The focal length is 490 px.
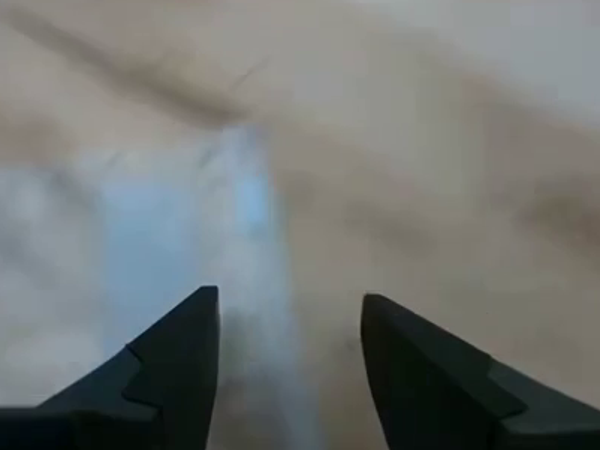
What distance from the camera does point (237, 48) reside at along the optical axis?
151 millimetres

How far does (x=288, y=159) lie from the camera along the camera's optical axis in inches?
5.42

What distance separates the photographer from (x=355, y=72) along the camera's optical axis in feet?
0.494

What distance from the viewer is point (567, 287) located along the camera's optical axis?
0.129 m

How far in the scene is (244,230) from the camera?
0.422 ft

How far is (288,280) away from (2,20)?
0.129m

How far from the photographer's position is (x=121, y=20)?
15.3 cm

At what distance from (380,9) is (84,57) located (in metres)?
0.097

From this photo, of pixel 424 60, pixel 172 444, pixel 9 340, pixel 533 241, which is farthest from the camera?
pixel 424 60

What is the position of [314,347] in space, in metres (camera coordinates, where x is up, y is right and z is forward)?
(-0.030, 0.003, 0.119)

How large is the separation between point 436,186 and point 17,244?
11.5cm

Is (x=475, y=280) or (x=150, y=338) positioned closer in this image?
(x=150, y=338)

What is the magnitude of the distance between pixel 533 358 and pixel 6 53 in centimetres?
17.5

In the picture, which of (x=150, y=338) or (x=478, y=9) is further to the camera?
(x=478, y=9)

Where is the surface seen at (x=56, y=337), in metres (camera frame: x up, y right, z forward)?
(-0.028, -0.061, 0.114)

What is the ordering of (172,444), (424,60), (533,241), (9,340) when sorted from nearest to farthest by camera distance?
(172,444) < (9,340) < (533,241) < (424,60)

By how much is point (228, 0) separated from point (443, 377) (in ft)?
0.450

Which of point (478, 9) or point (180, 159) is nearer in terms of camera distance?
point (180, 159)

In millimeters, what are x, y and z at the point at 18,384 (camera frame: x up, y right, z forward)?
(-39, -68, 109)

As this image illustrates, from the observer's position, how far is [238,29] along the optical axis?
0.154 meters

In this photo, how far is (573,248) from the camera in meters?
0.134

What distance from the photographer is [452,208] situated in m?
0.136

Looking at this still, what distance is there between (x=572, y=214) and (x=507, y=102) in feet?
0.124
